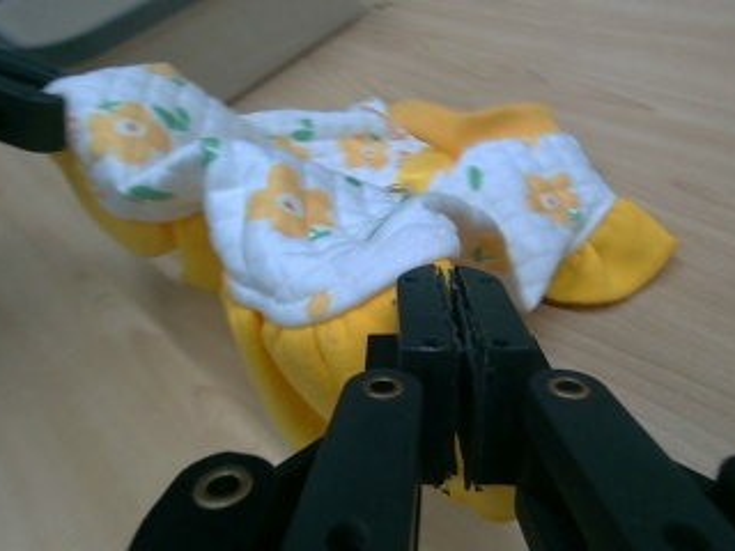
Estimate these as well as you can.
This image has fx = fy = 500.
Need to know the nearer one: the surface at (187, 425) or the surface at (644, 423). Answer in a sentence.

The nearer to the camera, of the surface at (187, 425) and the surface at (644, 423), is the surface at (644, 423).

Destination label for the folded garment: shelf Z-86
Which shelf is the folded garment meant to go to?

The folded garment is meant to go to shelf Z-86.

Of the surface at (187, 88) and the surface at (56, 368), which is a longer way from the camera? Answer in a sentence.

Between the surface at (187, 88) and the surface at (56, 368), the one lying at greater depth is the surface at (56, 368).

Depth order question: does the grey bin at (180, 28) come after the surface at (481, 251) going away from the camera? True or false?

True.

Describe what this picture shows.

A black gripper is at a piece of white fabric clothing with a flower print and yellow trim, above a light wood-grain surface, with another dark gripper tip at the left edge and part of a grey object behind.

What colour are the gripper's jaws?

The gripper's jaws are black.

